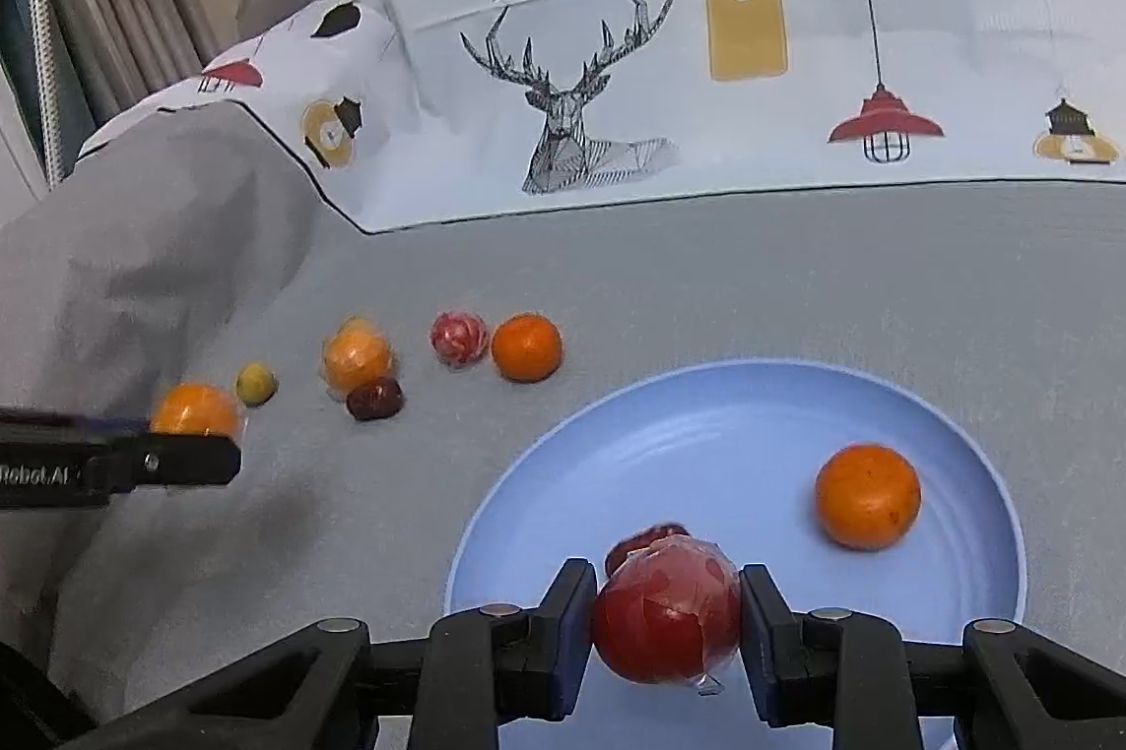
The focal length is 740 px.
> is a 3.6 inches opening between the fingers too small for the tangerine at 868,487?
No.
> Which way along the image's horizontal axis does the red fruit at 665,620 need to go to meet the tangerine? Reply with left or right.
right
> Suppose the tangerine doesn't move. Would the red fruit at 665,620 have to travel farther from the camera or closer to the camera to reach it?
farther
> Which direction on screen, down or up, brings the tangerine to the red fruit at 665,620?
down
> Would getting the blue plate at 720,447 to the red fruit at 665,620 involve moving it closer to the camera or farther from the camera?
closer
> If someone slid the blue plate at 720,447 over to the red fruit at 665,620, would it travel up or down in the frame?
down
